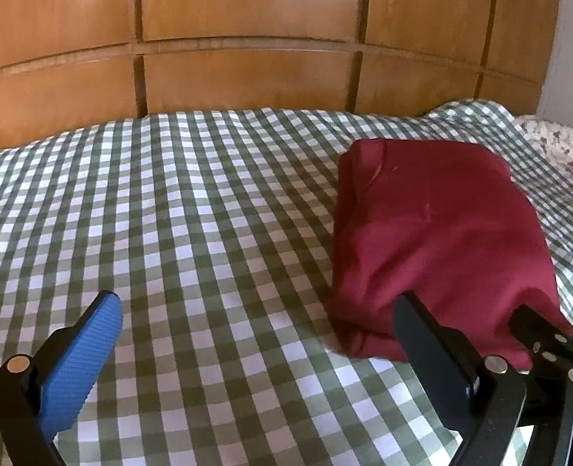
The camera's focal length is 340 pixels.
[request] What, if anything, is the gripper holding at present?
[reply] The gripper does not appear to be holding anything.
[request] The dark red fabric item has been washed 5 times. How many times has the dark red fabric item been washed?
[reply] 5 times.
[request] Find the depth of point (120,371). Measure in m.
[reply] 0.198
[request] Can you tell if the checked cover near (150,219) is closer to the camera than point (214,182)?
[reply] Yes.
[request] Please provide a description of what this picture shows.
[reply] A dark red bundle of fabric rests on a green and white checked surface in front of a brown panelled backrest, with parts of robotic grippers visible at the lower edges.
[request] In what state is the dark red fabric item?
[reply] Folded or bundled up.
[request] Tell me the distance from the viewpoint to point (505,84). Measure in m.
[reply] 0.752
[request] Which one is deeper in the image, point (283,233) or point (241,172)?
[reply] point (241,172)
